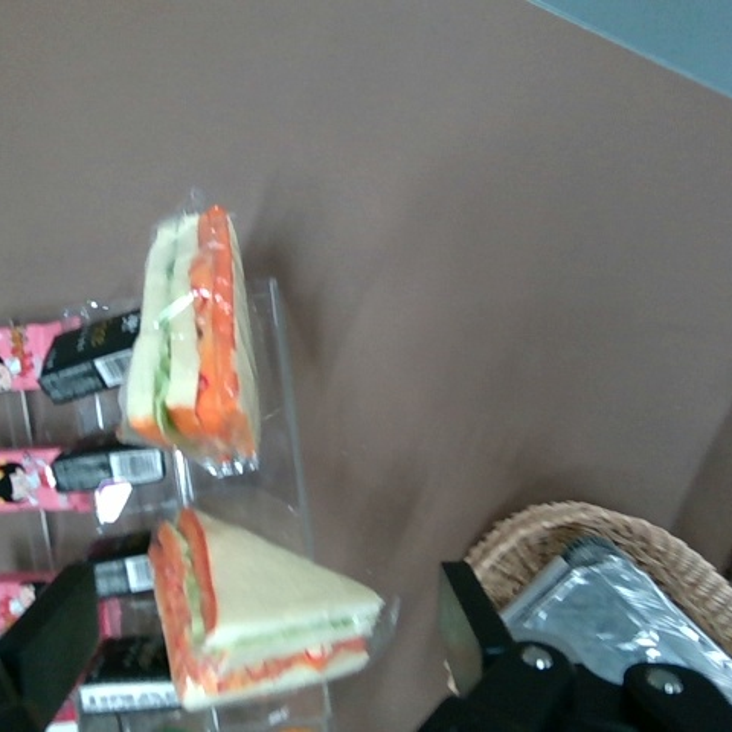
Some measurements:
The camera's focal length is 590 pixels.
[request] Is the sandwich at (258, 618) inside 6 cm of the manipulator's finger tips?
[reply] No
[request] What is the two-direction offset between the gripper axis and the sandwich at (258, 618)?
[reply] 1.6 cm left / 8.3 cm down
